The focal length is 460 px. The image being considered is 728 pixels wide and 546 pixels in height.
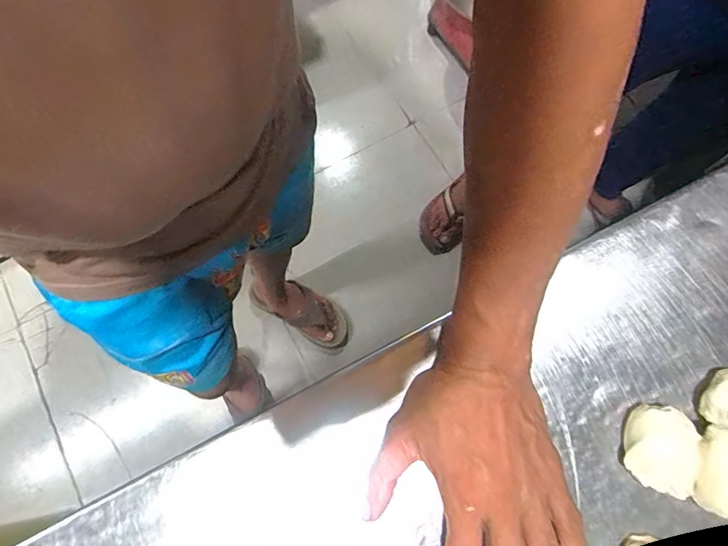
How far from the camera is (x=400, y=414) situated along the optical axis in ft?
1.013

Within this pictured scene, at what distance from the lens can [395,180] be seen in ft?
4.327

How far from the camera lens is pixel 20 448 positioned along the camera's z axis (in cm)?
105.1

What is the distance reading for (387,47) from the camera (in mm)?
1419

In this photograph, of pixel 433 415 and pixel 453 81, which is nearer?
pixel 433 415

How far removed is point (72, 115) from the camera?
7.73 inches

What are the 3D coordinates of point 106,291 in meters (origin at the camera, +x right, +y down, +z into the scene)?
(-0.252, 0.018, 0.445)

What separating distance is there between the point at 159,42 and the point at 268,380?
100.8 centimetres

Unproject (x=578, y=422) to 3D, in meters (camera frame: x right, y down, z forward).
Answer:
(0.154, 0.107, 0.334)

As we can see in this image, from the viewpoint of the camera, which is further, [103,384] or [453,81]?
[453,81]

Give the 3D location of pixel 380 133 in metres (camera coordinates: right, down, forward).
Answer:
(0.048, -0.411, 1.362)

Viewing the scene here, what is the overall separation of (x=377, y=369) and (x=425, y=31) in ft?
4.382

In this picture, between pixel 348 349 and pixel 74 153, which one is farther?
pixel 348 349

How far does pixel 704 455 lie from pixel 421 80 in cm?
128.4

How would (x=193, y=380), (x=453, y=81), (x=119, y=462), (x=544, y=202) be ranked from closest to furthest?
(x=544, y=202) → (x=193, y=380) → (x=119, y=462) → (x=453, y=81)

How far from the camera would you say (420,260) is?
1227mm

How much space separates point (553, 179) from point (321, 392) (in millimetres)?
214

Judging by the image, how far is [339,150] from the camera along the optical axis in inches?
52.65

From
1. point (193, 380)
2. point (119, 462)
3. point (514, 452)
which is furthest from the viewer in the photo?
point (119, 462)

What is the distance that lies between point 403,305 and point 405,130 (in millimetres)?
527

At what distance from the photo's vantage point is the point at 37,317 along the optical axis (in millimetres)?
1162

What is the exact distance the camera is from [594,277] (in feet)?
1.187

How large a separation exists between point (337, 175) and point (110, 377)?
795mm
